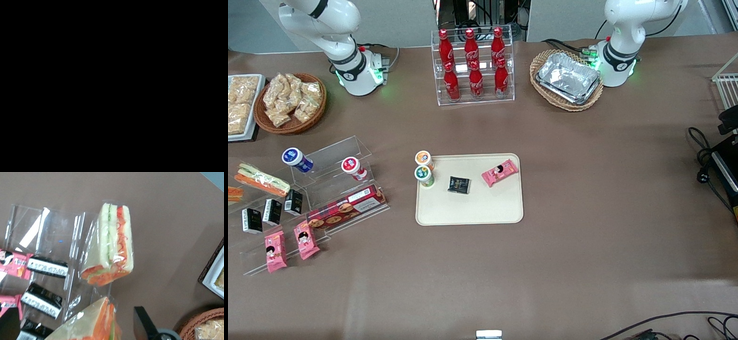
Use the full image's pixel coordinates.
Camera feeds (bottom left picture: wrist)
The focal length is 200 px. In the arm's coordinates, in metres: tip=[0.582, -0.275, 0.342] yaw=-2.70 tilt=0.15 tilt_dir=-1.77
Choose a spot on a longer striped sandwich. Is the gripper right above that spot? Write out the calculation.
Longer striped sandwich: at (88, 338)
Where the gripper would land: (75, 261)
Gap right in the image ≈ 0.014 m
Gap up in the image ≈ -0.078 m
Image right, in the arm's axes = (cos(yaw), sin(yaw)) = (cos(-2.70), sin(-2.70)) = (-0.904, -0.427)
Image up, in the arm's axes = (-sin(yaw), cos(yaw)) = (0.427, -0.904)
Move = gap right · image right + gap up · image up = 0.014 · (-0.904, -0.427) + (-0.078) · (0.427, -0.904) = (-0.046, 0.065) m
Goal = tip + move = (0.582, -0.275) + (-0.046, 0.065) = (0.536, -0.210) m
Length of the move = √((-0.046)² + 0.065²) = 0.080 m
Lined up (within 0.02 m)? 0.080 ≥ 0.02, so no
